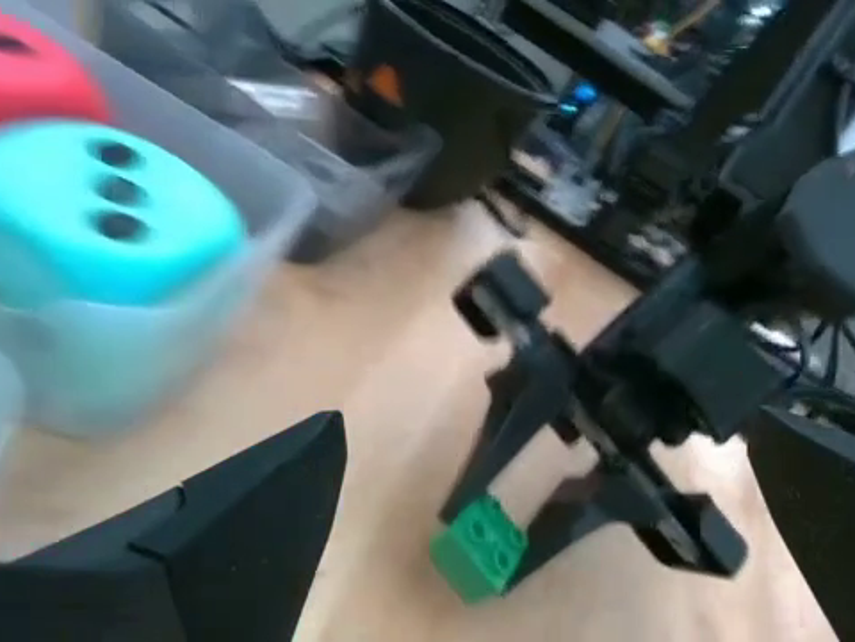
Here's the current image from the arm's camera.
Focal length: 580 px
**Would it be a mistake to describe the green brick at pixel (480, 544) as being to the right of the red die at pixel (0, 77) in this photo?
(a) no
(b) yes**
(a) no

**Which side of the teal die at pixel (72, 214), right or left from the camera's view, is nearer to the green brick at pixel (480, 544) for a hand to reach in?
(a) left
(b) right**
(b) right

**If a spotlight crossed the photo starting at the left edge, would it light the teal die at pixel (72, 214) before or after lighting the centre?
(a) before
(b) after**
(a) before

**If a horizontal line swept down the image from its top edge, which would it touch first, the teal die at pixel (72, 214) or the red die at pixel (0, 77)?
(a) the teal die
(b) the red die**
(b) the red die

